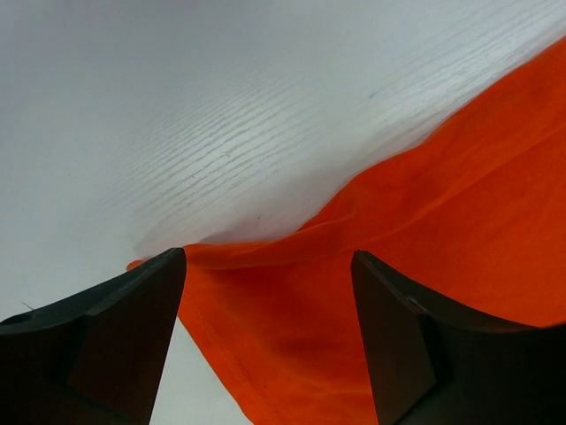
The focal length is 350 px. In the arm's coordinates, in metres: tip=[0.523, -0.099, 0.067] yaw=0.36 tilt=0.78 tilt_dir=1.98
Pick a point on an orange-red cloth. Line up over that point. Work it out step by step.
Orange-red cloth: pixel (462, 212)
Going straight down, the gripper lands at: (272, 243)
Gap right in the image ≈ 0.099 m
Gap up in the image ≈ 0.018 m
Image right, in the arm's axes = (cos(yaw), sin(yaw)) = (cos(0.36), sin(0.36)) = (0.936, 0.352)
Image up, in the arm's axes = (-sin(yaw), cos(yaw)) = (-0.352, 0.936)
Move = gap right × image right + gap up × image up = 0.099 × (0.936, 0.352) + 0.018 × (-0.352, 0.936) = (0.086, 0.052) m
Goal = tip + move = (0.523, -0.099) + (0.086, 0.052) = (0.609, -0.047) m
Distance to move = √(0.086² + 0.052²) = 0.100 m
Lined up before moving (within 0.02 m)? 0.100 ≥ 0.02, so no
